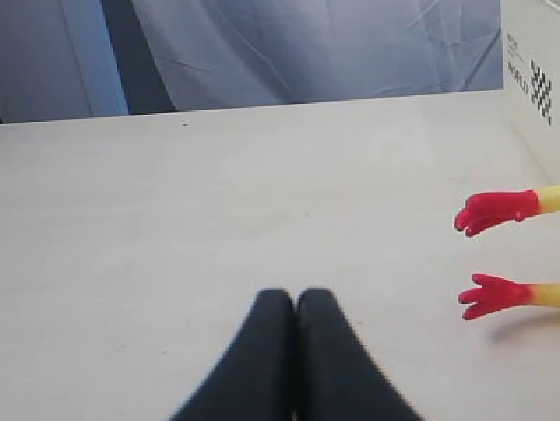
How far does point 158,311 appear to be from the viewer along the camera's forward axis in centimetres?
44.2

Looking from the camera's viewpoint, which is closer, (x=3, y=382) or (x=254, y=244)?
(x=3, y=382)

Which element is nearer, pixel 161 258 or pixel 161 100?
pixel 161 258

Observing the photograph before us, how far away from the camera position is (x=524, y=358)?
0.371 meters

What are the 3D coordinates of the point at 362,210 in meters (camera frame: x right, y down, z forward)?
(0.061, 0.000, 0.511)

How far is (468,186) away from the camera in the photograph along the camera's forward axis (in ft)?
1.709

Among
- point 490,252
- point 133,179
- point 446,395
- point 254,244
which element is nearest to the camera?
point 446,395

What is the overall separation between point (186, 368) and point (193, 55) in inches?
25.09

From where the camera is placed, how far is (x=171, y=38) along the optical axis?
94.5 cm

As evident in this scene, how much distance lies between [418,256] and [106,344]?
0.666ft

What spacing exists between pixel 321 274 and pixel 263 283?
0.126 ft

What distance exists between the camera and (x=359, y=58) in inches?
33.08

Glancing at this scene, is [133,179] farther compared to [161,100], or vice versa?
[161,100]

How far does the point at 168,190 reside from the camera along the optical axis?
0.571 meters

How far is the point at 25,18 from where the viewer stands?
1.066 m

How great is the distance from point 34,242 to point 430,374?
0.315 m

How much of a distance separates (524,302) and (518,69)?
22.4 cm

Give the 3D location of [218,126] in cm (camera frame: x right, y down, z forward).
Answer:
(-6.0, -8.2, 67.0)

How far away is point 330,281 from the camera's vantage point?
0.445 m

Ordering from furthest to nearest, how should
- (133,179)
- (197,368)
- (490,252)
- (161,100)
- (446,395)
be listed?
(161,100) > (133,179) > (490,252) > (197,368) > (446,395)

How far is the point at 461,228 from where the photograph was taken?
0.360 m

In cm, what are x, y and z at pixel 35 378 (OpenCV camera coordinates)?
(-13.8, 9.4, 40.5)

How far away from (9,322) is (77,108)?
76.3cm
